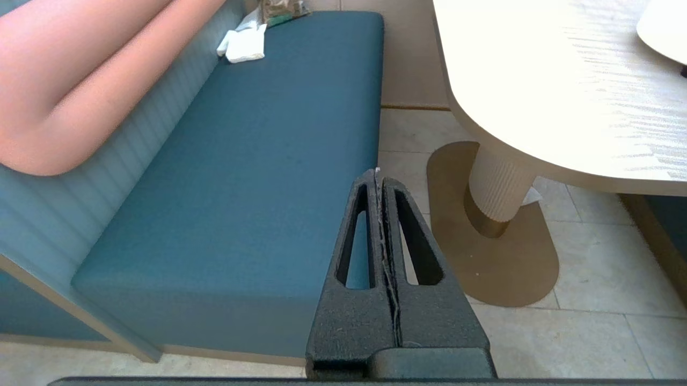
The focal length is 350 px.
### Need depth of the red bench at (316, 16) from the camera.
no red bench in this image

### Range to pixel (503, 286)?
approximately 112 centimeters

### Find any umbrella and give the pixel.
not visible

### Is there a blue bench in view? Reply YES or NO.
YES

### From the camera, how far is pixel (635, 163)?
approximately 34 centimeters

